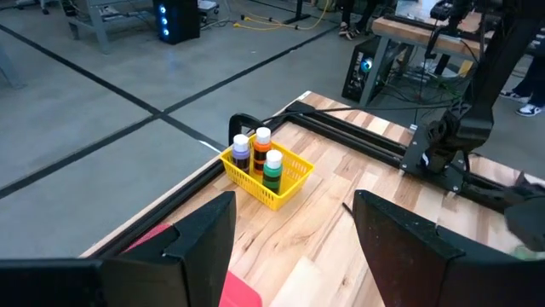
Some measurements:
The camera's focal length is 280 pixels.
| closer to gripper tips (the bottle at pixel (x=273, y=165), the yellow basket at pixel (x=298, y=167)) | bottle |
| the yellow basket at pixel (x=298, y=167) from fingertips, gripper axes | right 3.7 cm, down 15.4 cm and forward 41.5 cm |
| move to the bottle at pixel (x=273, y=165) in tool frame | left 1.2 cm, down 12.1 cm and forward 34.6 cm |
